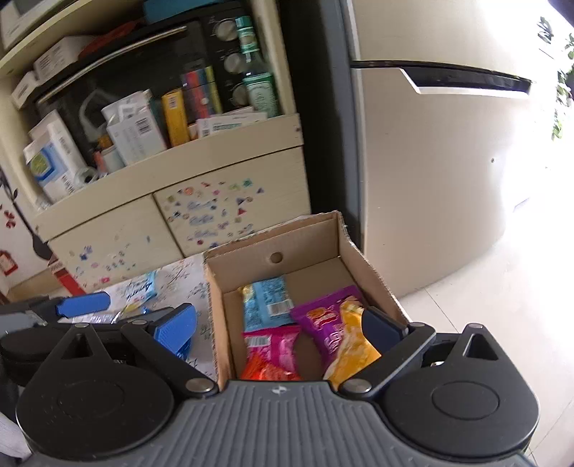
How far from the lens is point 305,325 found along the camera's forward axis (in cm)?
30.4

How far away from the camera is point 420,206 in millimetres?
454

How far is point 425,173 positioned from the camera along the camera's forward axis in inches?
16.11

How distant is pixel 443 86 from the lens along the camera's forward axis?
31.3 centimetres

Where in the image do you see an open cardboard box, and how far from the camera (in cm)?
[344, 244], 36.9 cm

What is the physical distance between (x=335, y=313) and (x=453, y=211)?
40.1 centimetres

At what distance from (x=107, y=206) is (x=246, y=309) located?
1.001ft

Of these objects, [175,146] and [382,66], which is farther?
[175,146]

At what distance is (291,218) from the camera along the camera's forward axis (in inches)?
20.66

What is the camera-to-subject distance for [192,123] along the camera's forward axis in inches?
16.22

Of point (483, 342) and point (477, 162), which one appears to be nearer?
point (483, 342)

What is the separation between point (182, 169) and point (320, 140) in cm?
29.1

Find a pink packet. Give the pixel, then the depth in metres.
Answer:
(274, 350), 0.277 metres

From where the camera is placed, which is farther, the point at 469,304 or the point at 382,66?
the point at 469,304

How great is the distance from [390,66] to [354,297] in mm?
317

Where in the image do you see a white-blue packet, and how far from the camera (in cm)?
(142, 291), 42.8 cm

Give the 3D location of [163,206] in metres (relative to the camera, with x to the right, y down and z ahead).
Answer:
(-0.200, -0.067, 0.432)

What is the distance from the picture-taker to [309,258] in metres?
0.391

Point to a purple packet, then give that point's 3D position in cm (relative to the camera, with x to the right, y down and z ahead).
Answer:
[327, 320], at (5.4, 8.4, 28.7)

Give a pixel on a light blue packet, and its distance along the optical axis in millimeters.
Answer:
(267, 300), 346 millimeters

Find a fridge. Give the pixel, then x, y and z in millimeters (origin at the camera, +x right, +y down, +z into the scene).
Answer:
(431, 162), at (266, -145, 395)

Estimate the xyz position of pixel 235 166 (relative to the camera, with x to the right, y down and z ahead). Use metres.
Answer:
(-0.072, -0.131, 0.429)

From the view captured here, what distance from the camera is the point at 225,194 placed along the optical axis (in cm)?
45.3
